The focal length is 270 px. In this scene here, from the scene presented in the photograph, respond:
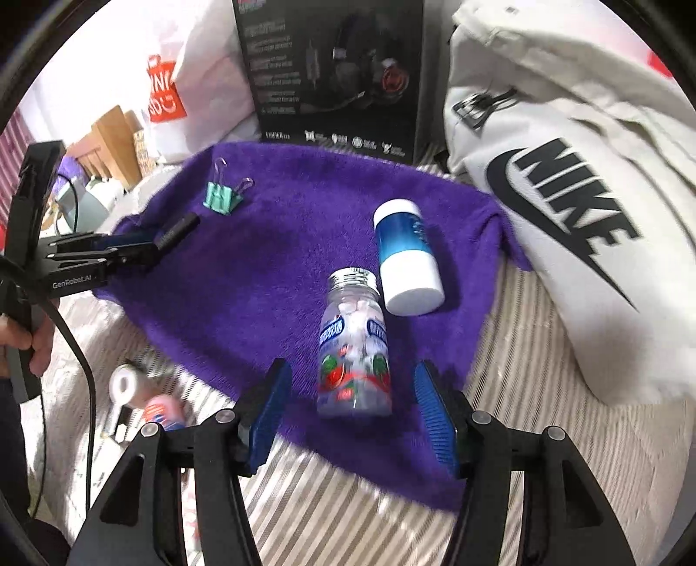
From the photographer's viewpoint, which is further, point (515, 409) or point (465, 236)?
point (465, 236)

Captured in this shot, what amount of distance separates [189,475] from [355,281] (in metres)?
0.170

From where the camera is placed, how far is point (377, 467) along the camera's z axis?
0.120 meters

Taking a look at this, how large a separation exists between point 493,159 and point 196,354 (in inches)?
9.47

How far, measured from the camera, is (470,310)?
0.460 ft

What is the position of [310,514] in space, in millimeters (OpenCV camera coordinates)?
(-25, 124, 114)

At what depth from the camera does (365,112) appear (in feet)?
0.748

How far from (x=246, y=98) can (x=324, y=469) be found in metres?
0.391

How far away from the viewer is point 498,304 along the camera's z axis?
0.176 metres

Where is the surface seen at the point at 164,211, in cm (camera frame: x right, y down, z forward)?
(-20.5, -9.2, 22.7)

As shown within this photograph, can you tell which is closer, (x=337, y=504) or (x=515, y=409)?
(x=337, y=504)

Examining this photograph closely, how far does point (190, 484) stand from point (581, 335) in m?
0.280

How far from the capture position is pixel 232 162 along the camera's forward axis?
25.8 cm

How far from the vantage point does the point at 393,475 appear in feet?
0.384

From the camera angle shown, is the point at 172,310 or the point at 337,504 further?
the point at 172,310

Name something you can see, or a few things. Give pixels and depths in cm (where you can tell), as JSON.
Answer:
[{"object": "grey Nike hoodie", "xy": [565, 196], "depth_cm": 11.6}, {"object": "clear candy bottle", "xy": [354, 344]}, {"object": "tape roll", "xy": [125, 383]}]

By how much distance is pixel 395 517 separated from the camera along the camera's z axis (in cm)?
11.1

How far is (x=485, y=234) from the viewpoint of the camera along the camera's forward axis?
0.171 m
